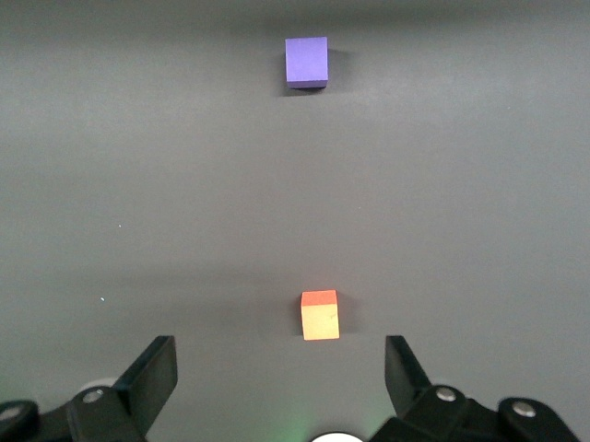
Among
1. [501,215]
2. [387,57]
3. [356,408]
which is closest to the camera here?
[387,57]

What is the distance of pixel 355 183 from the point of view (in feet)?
2.011

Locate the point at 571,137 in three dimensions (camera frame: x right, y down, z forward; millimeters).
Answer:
(450, -140, 581)

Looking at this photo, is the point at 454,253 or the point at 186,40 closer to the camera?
the point at 186,40

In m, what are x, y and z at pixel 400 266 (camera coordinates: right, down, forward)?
(0.185, 0.079, 0.638)

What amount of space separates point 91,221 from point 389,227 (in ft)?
1.766

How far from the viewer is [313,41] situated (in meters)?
0.519

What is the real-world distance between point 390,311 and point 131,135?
1.831ft

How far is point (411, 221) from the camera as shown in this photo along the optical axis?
0.622m

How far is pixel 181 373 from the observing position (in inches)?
27.64

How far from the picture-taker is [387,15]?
0.559m

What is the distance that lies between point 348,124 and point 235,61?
212mm

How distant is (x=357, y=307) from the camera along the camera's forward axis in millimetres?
657

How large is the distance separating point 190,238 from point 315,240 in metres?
0.227

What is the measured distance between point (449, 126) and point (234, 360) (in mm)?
577

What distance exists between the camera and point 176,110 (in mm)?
603

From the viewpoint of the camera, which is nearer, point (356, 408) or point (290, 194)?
point (290, 194)

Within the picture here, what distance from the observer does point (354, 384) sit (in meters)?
0.689

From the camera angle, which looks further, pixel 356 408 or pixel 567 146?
pixel 356 408

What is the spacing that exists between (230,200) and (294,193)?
0.114m

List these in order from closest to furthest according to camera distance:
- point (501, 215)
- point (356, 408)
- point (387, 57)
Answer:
point (387, 57) < point (501, 215) < point (356, 408)

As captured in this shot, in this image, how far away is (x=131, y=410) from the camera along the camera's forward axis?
116 millimetres

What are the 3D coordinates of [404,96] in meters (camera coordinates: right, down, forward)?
(0.175, -0.207, 0.582)
